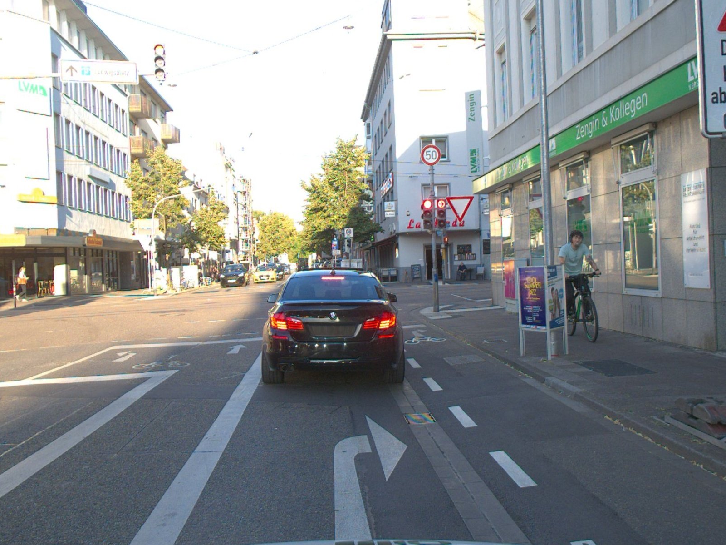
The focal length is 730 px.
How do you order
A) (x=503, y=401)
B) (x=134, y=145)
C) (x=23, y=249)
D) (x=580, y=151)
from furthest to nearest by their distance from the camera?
(x=134, y=145) → (x=23, y=249) → (x=580, y=151) → (x=503, y=401)

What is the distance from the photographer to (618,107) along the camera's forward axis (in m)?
11.7

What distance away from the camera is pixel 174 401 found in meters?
8.44

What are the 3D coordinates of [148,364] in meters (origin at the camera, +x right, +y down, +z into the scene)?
(-3.46, 1.42, 11.80)

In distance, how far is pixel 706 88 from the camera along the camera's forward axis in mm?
5319

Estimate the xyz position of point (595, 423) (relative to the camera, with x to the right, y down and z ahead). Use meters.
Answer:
(2.09, 1.30, 6.65)

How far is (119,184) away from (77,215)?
10.2 meters

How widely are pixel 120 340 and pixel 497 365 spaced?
8.85m

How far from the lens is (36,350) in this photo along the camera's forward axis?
14.6 m

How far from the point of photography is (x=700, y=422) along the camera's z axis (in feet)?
19.1

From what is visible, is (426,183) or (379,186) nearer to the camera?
(426,183)

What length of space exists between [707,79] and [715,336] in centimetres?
567

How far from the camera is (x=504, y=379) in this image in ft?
30.3

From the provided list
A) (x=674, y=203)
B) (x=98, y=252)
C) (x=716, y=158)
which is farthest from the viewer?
(x=98, y=252)

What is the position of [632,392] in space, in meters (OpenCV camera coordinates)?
(2.75, 1.16, 7.51)

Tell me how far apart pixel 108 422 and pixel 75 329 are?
1256 cm

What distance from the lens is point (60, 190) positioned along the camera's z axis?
40819 millimetres

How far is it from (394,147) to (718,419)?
4689cm

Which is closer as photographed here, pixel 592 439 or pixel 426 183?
pixel 592 439

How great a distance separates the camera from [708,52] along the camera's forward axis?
524 cm

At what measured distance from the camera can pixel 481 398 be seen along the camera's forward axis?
8231 mm

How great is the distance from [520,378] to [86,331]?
41.7 feet
